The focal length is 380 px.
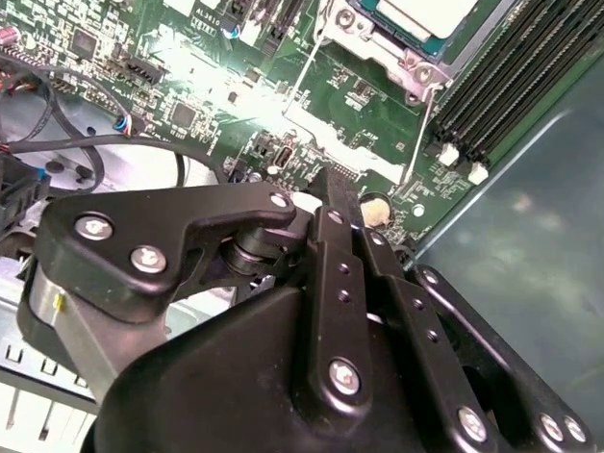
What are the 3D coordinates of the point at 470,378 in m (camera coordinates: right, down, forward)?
(0.046, 0.042, 0.104)

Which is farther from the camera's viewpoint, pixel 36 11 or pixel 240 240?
pixel 36 11

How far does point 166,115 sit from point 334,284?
16.6cm

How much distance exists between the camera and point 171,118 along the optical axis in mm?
213

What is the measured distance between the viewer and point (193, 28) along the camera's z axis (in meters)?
0.186

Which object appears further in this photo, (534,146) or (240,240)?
(534,146)

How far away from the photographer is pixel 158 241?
79mm

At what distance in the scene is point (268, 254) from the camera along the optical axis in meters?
0.114

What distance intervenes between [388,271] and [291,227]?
0.032 m

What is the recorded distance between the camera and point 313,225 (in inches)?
4.70

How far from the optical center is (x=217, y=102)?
0.206 metres

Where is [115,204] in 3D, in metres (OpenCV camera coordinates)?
(-0.040, -0.005, 0.082)

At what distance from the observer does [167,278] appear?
0.237 ft

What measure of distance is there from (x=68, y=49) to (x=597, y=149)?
0.904ft

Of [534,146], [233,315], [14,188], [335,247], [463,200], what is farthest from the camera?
[463,200]

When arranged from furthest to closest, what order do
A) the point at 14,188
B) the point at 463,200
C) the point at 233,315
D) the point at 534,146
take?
the point at 463,200
the point at 534,146
the point at 14,188
the point at 233,315

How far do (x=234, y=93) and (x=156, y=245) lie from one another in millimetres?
145

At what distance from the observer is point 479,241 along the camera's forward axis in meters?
0.229

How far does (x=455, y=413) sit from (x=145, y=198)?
7.9 cm

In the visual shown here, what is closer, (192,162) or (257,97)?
(257,97)

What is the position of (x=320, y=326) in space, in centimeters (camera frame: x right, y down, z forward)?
(0.4, 1.9, 7.4)

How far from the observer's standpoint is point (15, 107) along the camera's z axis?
217 mm

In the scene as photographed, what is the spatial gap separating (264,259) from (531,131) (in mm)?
170
